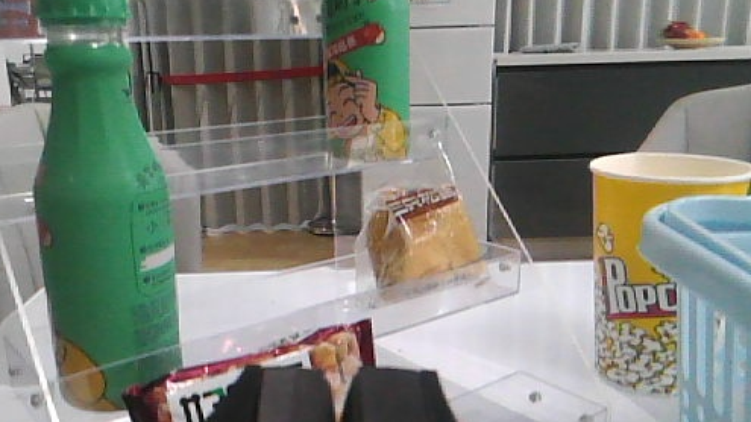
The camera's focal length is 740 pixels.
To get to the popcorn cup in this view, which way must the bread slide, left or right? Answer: Right.
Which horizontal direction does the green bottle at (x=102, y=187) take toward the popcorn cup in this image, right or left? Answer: Right.
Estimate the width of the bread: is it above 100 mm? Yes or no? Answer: No.
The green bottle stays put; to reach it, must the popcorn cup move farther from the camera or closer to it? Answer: Closer.
